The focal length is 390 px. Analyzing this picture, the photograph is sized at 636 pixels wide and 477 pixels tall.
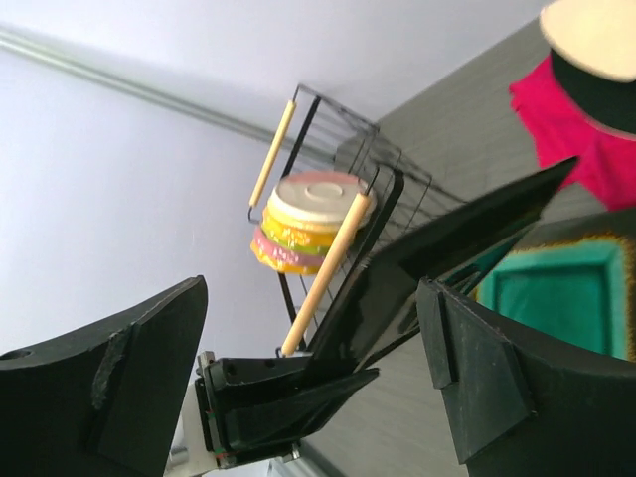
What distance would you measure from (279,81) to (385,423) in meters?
0.655

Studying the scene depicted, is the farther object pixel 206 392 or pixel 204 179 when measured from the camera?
pixel 204 179

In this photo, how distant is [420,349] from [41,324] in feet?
2.364

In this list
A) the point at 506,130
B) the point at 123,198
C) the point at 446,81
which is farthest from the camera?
the point at 123,198

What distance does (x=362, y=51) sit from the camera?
64.9 cm

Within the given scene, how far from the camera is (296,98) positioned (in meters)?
0.822

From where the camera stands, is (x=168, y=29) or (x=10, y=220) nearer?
(x=168, y=29)

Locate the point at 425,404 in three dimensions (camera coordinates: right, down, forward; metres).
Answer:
(0.149, 0.233, 0.541)

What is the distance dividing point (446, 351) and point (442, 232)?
3.76 inches

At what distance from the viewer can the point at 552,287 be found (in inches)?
15.41

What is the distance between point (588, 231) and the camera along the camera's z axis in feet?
1.178

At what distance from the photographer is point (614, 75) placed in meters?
0.372

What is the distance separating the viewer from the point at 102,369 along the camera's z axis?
0.078m

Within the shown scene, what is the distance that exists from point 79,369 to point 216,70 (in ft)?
2.645

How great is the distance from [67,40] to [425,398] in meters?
0.913

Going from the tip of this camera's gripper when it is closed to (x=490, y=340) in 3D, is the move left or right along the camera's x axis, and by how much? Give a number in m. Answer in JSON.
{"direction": "right", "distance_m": 0.042}

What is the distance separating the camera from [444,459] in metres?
0.490

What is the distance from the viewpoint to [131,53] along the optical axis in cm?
76.0

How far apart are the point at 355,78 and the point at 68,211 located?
637 millimetres

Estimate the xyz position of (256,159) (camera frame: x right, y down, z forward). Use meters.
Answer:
(-0.158, -0.198, 0.981)

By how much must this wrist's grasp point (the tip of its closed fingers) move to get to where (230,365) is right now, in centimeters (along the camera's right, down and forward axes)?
(-6.3, 7.5, 13.4)

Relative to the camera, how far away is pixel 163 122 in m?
0.891

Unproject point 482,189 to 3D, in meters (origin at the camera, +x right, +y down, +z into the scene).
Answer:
(0.226, -0.068, 0.538)

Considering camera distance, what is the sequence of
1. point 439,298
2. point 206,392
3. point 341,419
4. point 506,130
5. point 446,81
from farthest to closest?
point 341,419 → point 446,81 → point 506,130 → point 206,392 → point 439,298

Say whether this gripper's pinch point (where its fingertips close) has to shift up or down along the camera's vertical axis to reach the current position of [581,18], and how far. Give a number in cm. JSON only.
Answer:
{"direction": "up", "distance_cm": 24.8}

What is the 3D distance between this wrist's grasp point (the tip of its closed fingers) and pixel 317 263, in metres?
0.589
